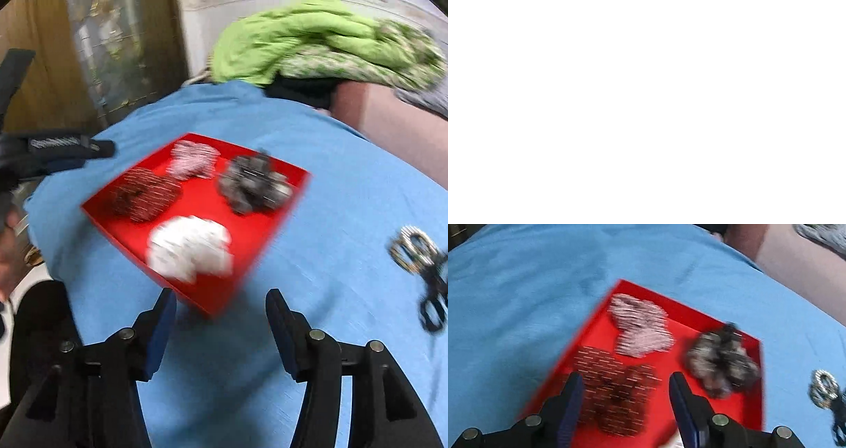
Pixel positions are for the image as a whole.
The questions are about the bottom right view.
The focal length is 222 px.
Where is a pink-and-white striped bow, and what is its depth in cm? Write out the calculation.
Location: (639, 327)
Opposite edges: (616, 328), (668, 317)
Size in pixels = sqrt((668 - 616)^2 + (328 - 317)^2) = 53 px
Actual size: about 6.8 cm
Distance = focal length * actual size / size in pixels = 222 * 6.8 / 53 = 28.5 cm
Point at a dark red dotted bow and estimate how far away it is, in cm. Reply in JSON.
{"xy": [618, 396], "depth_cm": 19.4}
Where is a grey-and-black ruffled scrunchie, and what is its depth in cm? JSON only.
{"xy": [722, 364], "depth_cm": 23.7}
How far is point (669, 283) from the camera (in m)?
0.385
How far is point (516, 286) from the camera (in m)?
0.311
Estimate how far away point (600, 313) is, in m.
0.276
